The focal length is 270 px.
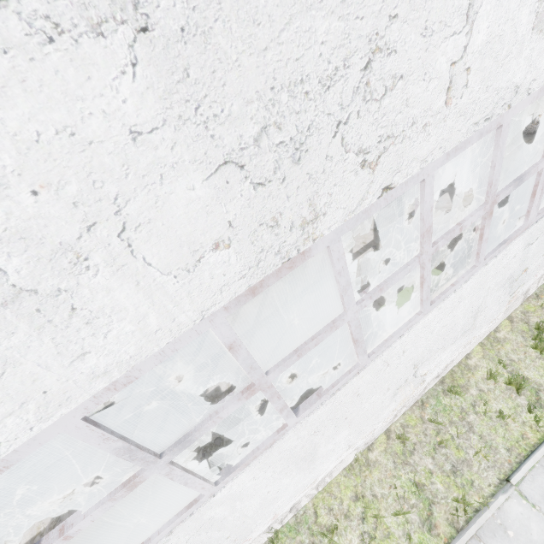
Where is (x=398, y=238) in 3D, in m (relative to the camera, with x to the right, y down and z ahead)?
(4.42, -1.19, 9.59)

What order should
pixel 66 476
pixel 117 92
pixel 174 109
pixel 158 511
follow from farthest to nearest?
1. pixel 66 476
2. pixel 158 511
3. pixel 174 109
4. pixel 117 92

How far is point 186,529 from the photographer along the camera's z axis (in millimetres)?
3488

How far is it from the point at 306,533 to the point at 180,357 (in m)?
5.73

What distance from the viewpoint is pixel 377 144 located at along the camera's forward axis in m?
2.30

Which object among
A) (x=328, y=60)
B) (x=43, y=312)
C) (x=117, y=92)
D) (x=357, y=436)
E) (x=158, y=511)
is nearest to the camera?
(x=117, y=92)

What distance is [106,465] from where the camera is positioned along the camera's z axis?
712 cm

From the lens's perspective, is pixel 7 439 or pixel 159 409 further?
pixel 159 409

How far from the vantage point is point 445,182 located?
11004mm

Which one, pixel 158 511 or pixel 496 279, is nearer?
pixel 496 279

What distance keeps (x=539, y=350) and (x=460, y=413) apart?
7.35 ft

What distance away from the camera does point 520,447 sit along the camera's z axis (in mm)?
4825

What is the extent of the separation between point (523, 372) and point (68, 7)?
26.7 ft

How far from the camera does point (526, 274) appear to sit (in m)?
5.83

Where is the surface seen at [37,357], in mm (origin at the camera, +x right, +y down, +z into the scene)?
(-1462, 535, 1706)

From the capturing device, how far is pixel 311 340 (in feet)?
10.3

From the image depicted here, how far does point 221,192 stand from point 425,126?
2014 millimetres

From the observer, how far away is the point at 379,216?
10842 millimetres

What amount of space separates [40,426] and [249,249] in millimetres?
1922

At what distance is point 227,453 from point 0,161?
6.92 meters

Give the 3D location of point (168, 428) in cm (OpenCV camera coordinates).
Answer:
(-277, 416, 731)

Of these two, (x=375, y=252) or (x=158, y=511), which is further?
(x=375, y=252)

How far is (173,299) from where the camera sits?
1.99m
